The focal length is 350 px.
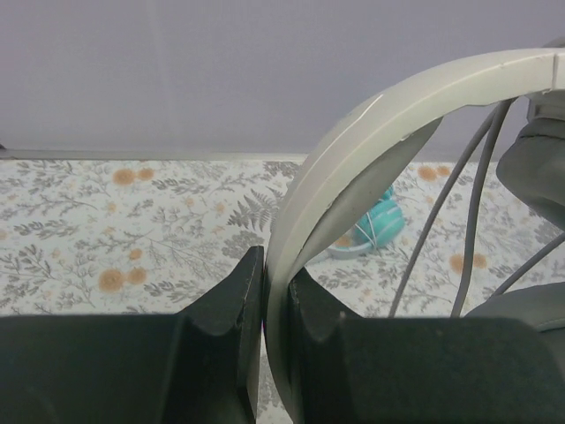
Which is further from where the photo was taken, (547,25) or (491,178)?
(491,178)

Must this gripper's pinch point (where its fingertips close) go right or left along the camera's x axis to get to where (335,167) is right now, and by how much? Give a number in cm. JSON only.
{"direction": "right", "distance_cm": 1.8}

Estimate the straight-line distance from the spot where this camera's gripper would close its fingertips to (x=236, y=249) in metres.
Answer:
0.465

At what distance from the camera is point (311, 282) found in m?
0.104

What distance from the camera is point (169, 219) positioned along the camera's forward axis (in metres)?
0.622

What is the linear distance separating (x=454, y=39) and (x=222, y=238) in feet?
1.613

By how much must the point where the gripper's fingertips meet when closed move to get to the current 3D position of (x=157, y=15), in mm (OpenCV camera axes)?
(-162, -293, 324)

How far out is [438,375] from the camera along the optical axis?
0.030 meters

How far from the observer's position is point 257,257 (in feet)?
0.423

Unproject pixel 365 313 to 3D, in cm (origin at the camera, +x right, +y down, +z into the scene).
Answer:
(15.0, 16.3, 57.5)

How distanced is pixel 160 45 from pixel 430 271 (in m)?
0.584

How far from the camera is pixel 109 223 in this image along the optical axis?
60.8 centimetres

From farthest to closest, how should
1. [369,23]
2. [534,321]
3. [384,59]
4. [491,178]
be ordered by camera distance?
[491,178] > [384,59] > [369,23] > [534,321]

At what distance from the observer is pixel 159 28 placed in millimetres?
490

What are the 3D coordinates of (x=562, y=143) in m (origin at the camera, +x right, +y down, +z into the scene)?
(0.097, -0.024, 0.116)

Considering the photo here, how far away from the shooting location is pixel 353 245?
630 mm

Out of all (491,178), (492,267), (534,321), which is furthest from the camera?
(491,178)

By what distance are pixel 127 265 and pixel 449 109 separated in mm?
575

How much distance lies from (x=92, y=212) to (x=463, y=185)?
28.89 inches

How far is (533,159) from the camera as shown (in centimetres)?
12.5

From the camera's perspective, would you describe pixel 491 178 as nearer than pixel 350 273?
No

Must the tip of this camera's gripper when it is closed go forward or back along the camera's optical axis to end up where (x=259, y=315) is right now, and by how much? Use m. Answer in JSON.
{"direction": "back", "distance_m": 0.032}

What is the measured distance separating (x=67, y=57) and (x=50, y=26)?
0.049m

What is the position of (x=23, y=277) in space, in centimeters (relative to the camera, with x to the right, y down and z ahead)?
(-40.5, 10.0, 54.9)

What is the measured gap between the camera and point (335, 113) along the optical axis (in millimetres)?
650

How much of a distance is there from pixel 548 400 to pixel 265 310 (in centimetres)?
8.9
